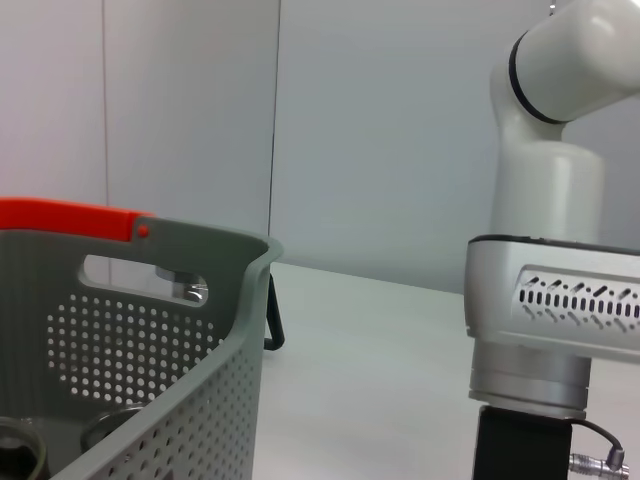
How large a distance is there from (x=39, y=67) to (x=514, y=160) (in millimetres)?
401

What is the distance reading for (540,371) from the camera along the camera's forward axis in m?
0.328

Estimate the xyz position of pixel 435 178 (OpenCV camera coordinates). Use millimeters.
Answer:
(184, -99, 918)

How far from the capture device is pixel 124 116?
639 mm

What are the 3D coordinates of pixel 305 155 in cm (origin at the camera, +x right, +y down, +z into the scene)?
(-1.2, -14.1, 96.4)

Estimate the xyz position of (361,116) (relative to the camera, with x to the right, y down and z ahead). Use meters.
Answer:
(0.073, -0.194, 0.926)

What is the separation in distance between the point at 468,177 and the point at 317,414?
1.602 feet

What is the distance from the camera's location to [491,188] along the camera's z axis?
899 millimetres

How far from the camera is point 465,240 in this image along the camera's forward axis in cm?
92.6

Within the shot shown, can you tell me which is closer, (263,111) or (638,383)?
(638,383)

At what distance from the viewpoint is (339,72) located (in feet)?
3.019

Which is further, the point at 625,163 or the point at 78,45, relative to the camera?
the point at 625,163

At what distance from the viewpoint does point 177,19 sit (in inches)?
27.49

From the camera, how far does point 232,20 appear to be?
81.3 cm

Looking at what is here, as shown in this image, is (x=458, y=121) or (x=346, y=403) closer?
(x=346, y=403)

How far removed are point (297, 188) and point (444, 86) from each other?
27.3 cm

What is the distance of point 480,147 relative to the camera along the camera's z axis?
35.05 inches

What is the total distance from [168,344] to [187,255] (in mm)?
73

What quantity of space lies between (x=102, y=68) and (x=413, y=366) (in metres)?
0.438

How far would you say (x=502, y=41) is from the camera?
2.794 feet

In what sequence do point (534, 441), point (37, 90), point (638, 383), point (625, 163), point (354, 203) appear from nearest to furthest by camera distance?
1. point (534, 441)
2. point (37, 90)
3. point (638, 383)
4. point (625, 163)
5. point (354, 203)

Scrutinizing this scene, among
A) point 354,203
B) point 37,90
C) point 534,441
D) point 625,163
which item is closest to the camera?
point 534,441

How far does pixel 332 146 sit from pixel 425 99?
0.156m
